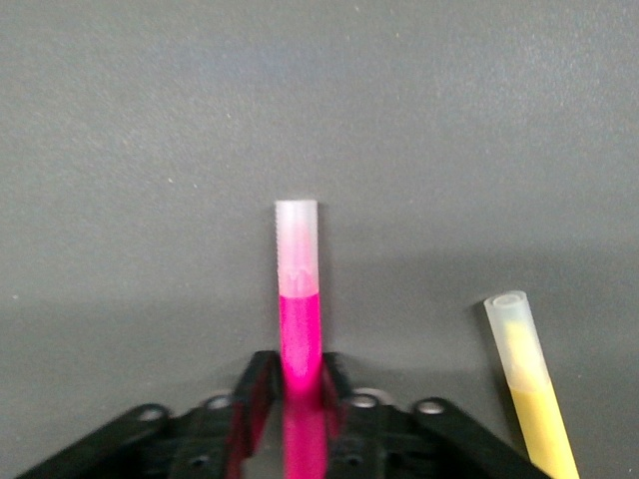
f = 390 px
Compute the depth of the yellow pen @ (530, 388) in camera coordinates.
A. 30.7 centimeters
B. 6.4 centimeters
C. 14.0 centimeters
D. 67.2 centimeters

C

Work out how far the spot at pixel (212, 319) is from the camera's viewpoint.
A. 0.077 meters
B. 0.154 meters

B

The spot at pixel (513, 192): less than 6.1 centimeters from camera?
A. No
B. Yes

A

